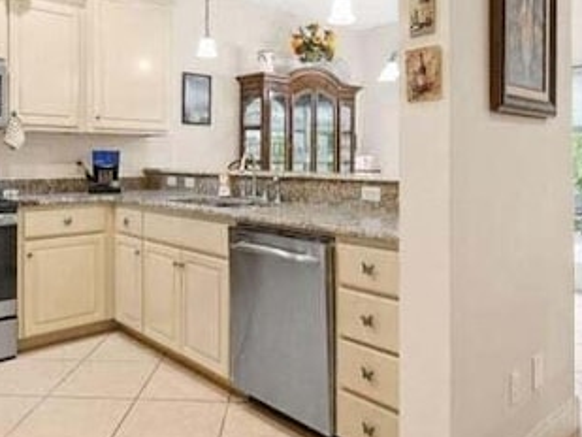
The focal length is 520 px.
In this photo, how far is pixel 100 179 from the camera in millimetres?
3696

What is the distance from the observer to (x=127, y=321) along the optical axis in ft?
10.8

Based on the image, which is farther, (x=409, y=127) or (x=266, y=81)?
(x=266, y=81)

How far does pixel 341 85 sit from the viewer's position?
549cm

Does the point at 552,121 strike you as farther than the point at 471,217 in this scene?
Yes

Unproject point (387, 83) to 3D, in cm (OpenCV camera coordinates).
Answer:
(108, -156, 586)

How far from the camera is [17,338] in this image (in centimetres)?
303

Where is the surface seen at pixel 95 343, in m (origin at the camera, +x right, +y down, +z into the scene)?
(-1.23, 0.76, 3.29)

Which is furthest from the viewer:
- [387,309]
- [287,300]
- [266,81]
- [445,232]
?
[266,81]

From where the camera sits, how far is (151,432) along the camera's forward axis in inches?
90.1

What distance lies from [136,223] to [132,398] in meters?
1.02

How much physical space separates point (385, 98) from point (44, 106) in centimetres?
385

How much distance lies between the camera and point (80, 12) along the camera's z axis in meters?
3.31

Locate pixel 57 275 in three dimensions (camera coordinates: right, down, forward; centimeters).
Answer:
(-143, 34, 315)

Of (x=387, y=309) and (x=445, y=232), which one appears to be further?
(x=387, y=309)

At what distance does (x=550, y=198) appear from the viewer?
2.13 meters

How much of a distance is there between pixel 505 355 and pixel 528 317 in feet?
0.72

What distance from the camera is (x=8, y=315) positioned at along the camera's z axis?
2980 mm

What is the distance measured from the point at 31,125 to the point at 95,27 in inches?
31.5

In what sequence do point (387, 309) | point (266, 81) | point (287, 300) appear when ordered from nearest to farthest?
point (387, 309), point (287, 300), point (266, 81)

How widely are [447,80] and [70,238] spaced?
2551 millimetres

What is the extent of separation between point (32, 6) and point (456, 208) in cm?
296

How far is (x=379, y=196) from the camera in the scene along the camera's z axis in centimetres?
255
